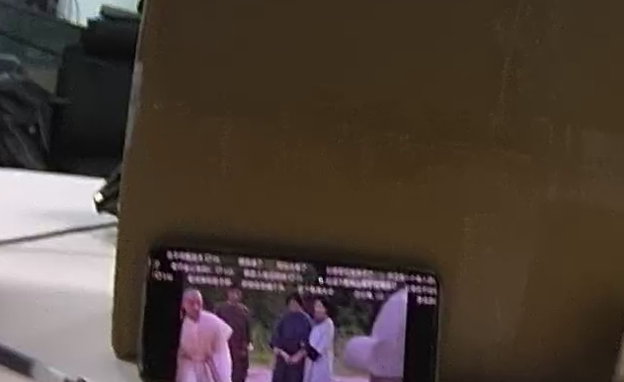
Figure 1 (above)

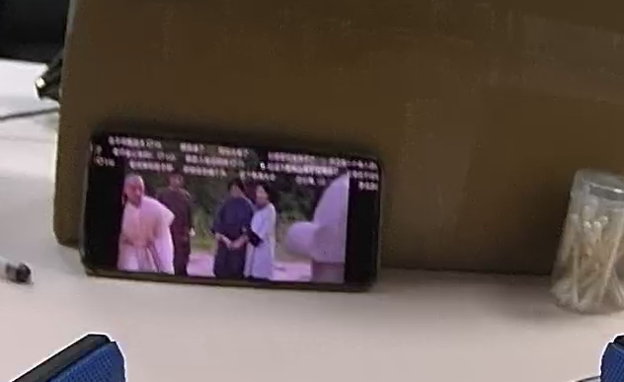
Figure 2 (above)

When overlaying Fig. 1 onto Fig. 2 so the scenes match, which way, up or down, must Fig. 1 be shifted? up
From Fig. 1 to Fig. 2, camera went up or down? down
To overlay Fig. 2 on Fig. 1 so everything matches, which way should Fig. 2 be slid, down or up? down
